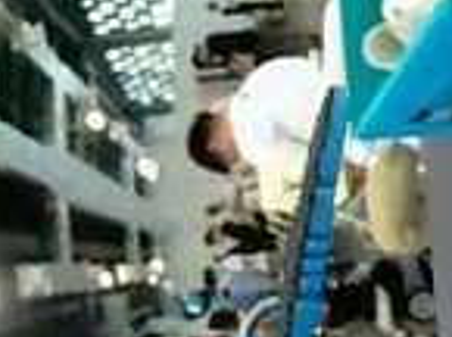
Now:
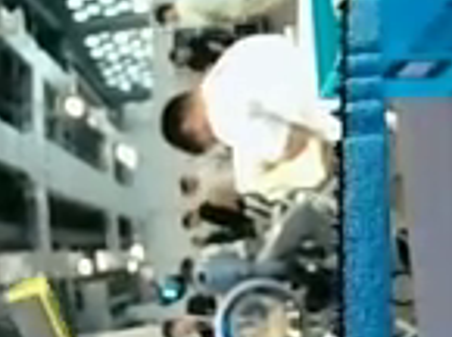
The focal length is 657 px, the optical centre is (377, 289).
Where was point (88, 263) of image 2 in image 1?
[109, 276]
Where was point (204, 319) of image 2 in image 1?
[226, 334]
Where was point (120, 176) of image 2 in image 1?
[140, 189]
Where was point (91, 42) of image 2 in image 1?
[112, 55]
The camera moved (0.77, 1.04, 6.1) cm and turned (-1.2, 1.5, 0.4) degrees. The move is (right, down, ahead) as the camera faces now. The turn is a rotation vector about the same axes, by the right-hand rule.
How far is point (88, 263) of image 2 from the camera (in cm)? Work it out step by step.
In image 1: (109, 276)
Lens distortion: too large to triangulate
Depth ~ 751.7 cm
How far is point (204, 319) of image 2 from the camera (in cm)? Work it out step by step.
In image 1: (226, 334)
Lens distortion: too large to triangulate
Depth ~ 357.6 cm
